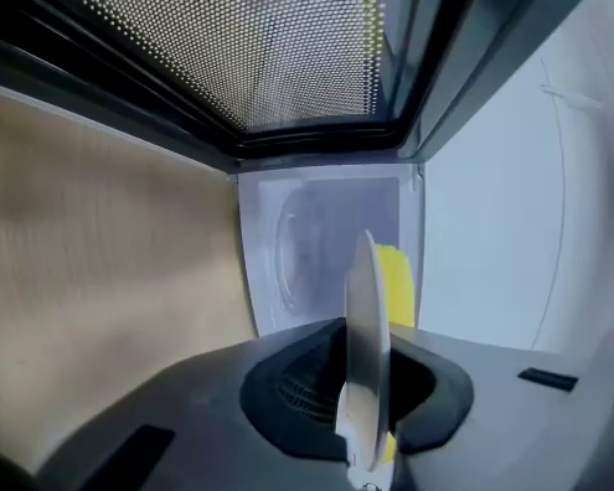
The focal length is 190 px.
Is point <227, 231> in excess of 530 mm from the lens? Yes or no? No
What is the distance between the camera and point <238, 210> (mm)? It's roughly 249 mm from the lens.
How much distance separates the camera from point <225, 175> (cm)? Close to 21.6 cm.
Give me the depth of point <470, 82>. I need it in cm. The depth is 4.9 cm.
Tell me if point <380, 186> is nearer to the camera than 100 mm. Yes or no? No
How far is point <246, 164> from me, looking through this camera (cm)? Maybe 18.5 cm.
